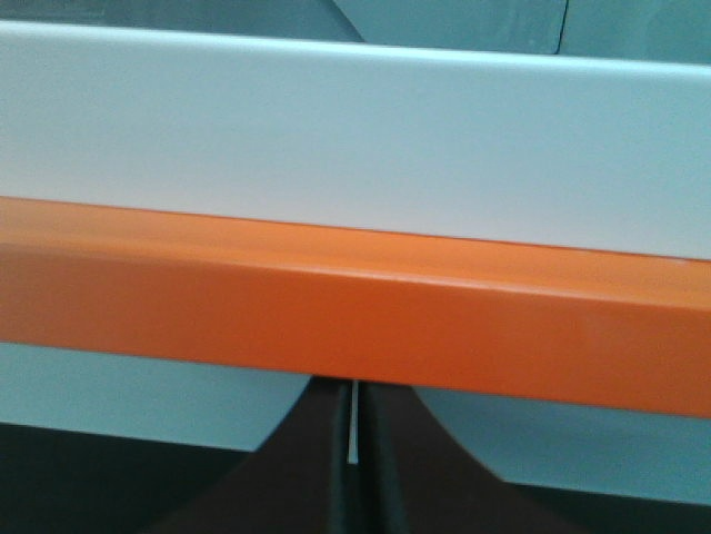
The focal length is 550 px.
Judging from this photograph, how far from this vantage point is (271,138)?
0.112 metres

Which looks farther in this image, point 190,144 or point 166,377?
point 166,377

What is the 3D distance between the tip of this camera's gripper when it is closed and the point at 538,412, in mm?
90

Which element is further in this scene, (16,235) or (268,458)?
(16,235)

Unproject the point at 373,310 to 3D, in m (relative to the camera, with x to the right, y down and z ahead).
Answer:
(0.003, 0.010, 0.095)

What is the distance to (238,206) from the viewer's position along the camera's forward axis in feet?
0.395

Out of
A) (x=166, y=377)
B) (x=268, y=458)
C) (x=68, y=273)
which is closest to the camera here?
(x=268, y=458)

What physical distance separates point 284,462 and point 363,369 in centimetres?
3.9

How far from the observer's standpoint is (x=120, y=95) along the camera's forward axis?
0.367 feet

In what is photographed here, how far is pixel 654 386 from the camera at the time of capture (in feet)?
0.308

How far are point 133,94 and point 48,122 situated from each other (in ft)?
0.070

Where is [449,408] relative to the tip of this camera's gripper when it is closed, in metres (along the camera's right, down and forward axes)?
(0.032, 0.023, 0.066)

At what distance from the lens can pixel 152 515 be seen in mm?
200

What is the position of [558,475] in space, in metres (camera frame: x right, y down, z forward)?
(0.071, 0.078, 0.193)

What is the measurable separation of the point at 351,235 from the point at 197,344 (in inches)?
1.50

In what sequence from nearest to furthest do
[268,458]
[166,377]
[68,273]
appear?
[268,458], [68,273], [166,377]

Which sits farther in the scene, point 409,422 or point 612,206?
point 612,206

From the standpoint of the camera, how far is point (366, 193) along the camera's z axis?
0.115m

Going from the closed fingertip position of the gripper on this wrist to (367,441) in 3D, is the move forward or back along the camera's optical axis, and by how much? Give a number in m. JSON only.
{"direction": "back", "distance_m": 0.025}

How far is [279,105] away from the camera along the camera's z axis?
0.109 m

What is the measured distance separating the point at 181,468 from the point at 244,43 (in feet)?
0.532

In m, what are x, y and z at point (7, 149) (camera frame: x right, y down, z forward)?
(-0.077, -0.022, 0.121)

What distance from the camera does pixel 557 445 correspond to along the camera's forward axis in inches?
7.40

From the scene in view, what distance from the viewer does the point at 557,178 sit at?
10.8 centimetres

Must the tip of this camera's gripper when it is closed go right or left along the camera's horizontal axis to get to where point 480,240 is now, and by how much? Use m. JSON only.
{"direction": "right", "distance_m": 0.027}

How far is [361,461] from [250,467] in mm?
29
